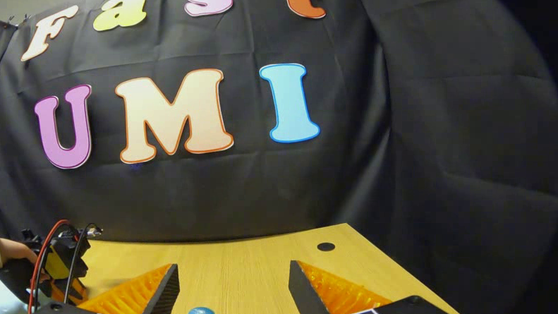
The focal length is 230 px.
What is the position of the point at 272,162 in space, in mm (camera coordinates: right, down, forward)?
(-19, 20, 714)

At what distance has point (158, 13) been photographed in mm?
626

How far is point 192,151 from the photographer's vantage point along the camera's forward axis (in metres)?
0.65

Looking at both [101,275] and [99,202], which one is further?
[99,202]

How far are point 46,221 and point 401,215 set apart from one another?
4.806 ft

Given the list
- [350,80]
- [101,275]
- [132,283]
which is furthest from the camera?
[350,80]

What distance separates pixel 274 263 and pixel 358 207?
0.42 meters

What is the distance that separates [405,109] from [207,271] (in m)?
0.94

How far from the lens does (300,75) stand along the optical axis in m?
0.74

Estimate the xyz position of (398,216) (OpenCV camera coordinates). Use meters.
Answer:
(0.514, 0.268, 0.830)

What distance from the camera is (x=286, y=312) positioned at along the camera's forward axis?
37.6 cm

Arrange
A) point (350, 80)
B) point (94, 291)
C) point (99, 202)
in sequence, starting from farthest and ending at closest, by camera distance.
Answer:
point (350, 80)
point (99, 202)
point (94, 291)

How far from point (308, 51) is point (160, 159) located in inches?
27.01

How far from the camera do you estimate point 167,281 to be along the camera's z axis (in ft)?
0.35

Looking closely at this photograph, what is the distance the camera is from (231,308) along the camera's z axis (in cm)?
38.4

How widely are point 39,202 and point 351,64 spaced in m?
1.41

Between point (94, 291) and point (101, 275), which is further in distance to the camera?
point (101, 275)

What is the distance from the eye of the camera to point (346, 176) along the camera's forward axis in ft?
2.62

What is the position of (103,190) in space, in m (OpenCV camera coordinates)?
(-0.570, 0.120, 0.573)

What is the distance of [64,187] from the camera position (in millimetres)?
526

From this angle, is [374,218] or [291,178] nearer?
[291,178]

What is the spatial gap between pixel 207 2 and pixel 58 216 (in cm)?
116.7

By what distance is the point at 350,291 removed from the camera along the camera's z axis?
4.00 inches
